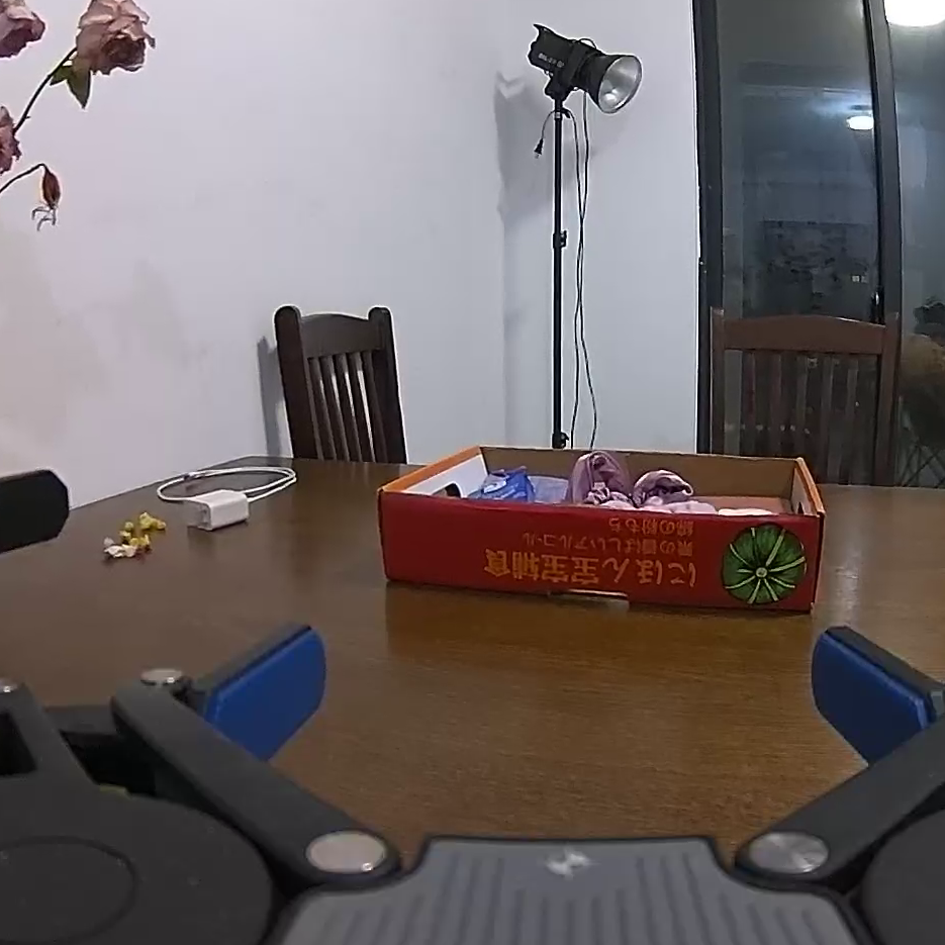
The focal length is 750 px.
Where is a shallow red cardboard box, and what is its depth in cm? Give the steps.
Position in the image: (599, 555)
Edges: (377, 513), (823, 539)
Apparent size = sqrt((823 - 377)^2 + (539 - 513)^2) = 447 px
Real size ≈ 32.6 cm
Depth = focal length * real size / apparent size = 750 * 32.6 / 447 = 54.7 cm
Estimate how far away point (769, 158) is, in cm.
217.8
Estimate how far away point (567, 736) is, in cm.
35.1
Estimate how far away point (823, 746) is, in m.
0.331
